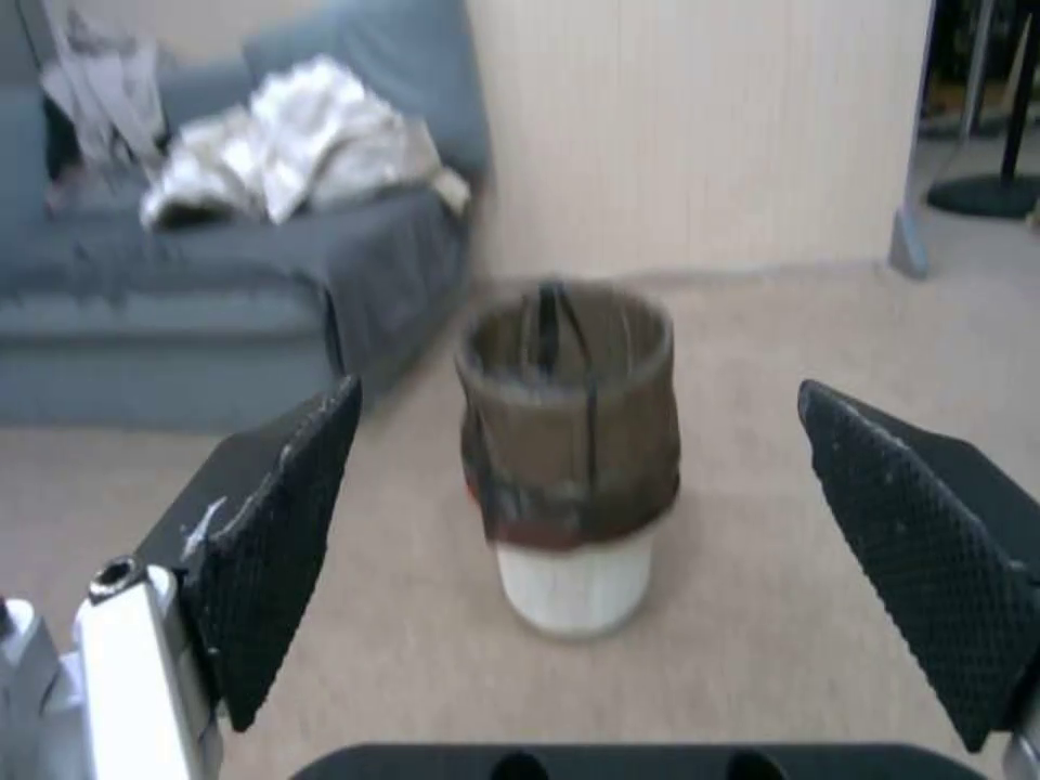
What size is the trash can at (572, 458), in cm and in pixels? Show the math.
Real span ≈ 24.0 cm
Edges: (463, 465), (680, 452)
Span in pixels = sqrt((680 - 463)^2 + (465 - 452)^2) = 217 px
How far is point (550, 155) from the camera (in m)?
1.53
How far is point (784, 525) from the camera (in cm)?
72.5
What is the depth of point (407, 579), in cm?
73.3
